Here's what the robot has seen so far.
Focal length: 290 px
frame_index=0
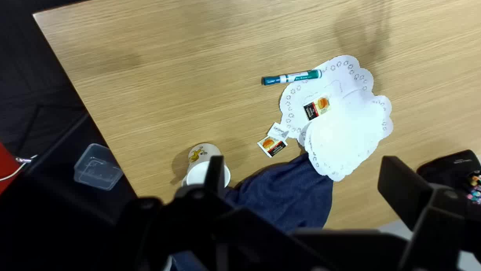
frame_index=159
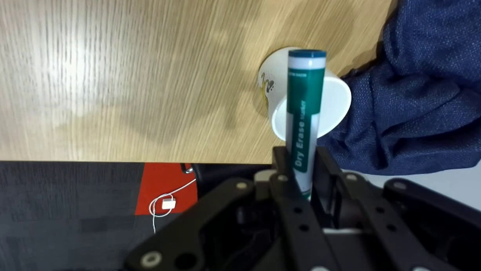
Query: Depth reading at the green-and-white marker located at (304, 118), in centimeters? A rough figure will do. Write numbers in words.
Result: Fourteen centimetres
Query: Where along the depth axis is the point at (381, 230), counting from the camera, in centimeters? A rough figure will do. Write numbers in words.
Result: Nine centimetres
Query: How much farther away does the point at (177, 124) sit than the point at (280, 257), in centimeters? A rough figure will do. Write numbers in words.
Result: Thirty centimetres
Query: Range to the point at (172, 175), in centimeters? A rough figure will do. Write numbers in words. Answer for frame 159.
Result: One hundred fifty-two centimetres
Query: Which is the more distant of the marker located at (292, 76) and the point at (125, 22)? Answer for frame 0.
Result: The marker located at (292, 76)
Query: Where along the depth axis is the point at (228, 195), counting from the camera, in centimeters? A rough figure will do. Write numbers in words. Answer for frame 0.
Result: Seventy-three centimetres
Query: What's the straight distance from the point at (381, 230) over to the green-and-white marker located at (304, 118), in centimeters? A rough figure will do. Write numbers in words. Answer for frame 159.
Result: Seven centimetres
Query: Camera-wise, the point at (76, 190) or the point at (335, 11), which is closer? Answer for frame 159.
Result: The point at (335, 11)
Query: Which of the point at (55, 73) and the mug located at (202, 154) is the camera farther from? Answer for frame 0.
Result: The point at (55, 73)
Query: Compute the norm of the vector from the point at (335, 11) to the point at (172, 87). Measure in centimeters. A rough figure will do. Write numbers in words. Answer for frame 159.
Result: Twenty-one centimetres
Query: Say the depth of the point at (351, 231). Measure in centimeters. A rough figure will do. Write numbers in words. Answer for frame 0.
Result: Ten centimetres
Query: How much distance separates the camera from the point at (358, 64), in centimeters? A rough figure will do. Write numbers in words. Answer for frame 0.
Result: Sixty-five centimetres
